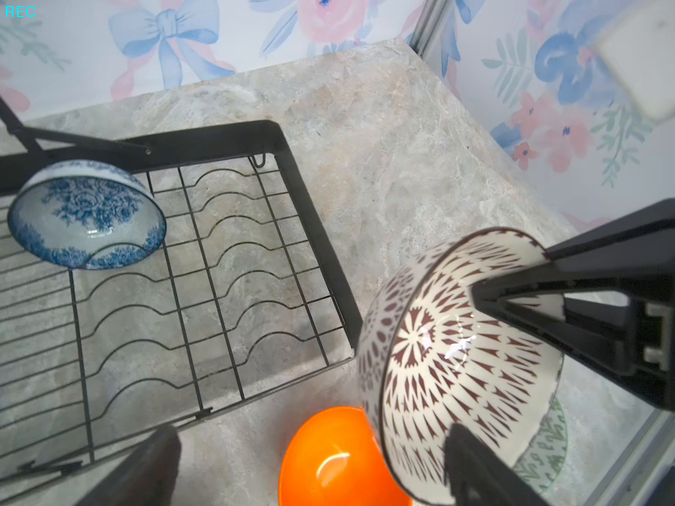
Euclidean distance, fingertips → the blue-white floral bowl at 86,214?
336 mm.
